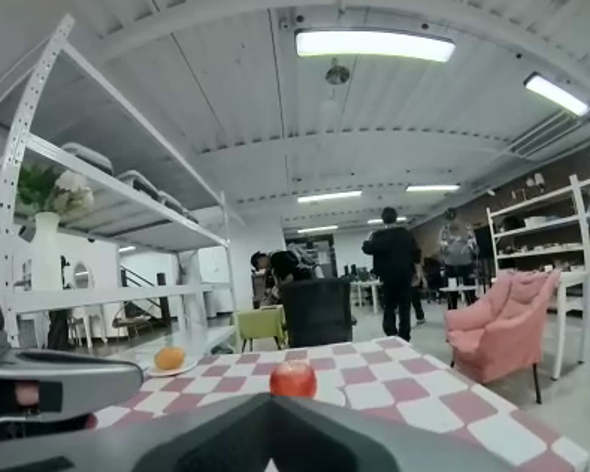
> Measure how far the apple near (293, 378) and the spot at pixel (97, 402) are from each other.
28 cm
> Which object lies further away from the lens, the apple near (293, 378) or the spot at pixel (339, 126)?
The spot at pixel (339, 126)
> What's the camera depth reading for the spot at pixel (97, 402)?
8 cm
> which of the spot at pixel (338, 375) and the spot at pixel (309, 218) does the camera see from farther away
The spot at pixel (309, 218)
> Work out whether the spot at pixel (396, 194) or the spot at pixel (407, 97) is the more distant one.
The spot at pixel (396, 194)
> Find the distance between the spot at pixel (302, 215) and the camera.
541 cm
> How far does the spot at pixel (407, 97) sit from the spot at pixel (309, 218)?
339 cm
